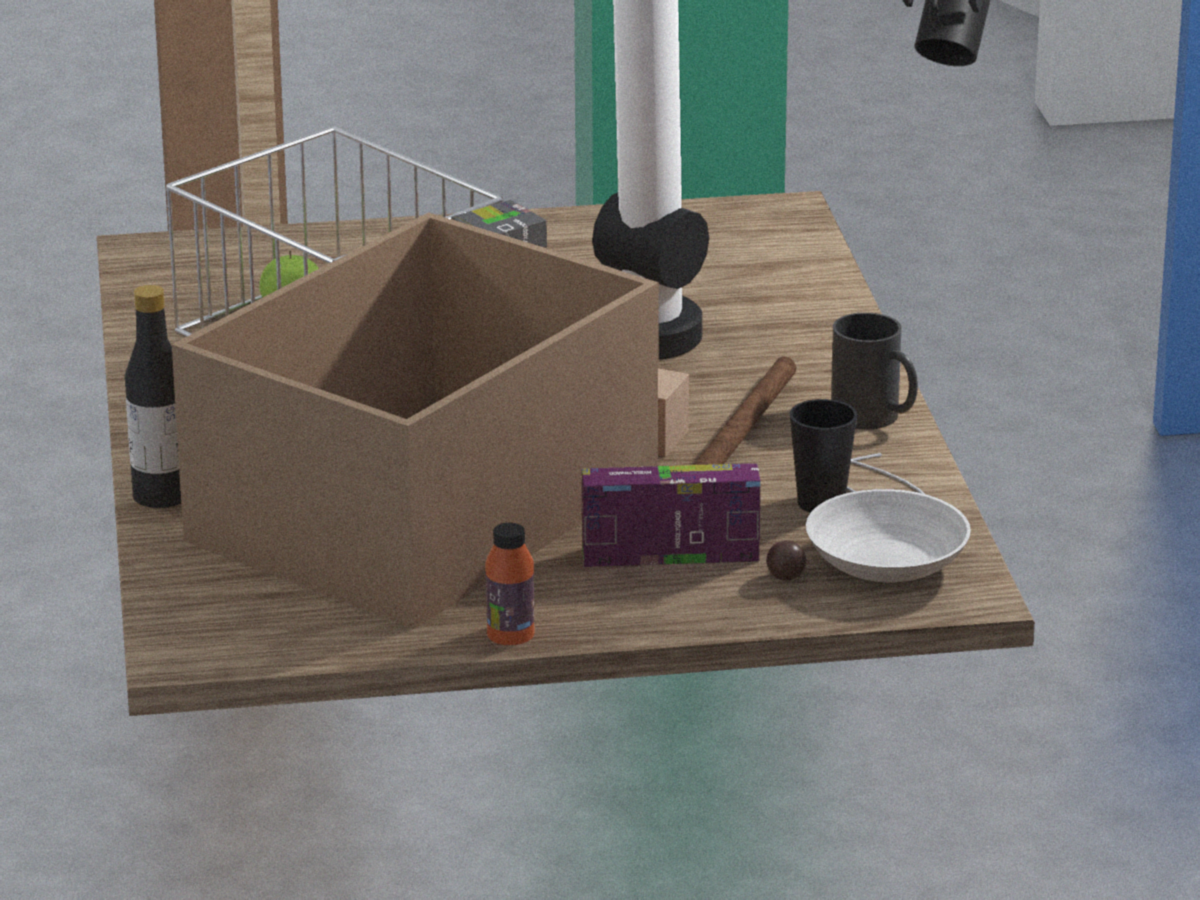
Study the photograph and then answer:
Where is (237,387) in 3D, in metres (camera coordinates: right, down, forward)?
(-0.353, -0.061, 3.717)

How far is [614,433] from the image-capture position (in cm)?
388.7

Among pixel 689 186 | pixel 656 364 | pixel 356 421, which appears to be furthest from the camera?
pixel 689 186

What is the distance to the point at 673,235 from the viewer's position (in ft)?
13.654

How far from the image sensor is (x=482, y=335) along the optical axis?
404.2 centimetres

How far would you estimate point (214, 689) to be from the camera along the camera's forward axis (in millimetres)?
3606

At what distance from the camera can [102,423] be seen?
5.904m

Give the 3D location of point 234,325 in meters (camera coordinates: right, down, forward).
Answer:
(-0.364, -0.124, 3.808)

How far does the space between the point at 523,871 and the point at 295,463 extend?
1215 millimetres

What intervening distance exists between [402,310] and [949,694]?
4.630 feet

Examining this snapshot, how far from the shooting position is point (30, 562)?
5509 mm

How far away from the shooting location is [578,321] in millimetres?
3795

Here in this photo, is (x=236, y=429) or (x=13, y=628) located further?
(x=13, y=628)

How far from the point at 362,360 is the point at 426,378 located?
121mm

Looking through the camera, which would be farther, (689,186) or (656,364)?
(689,186)

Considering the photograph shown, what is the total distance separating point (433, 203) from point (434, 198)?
0.022 meters

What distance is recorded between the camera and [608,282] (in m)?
3.904
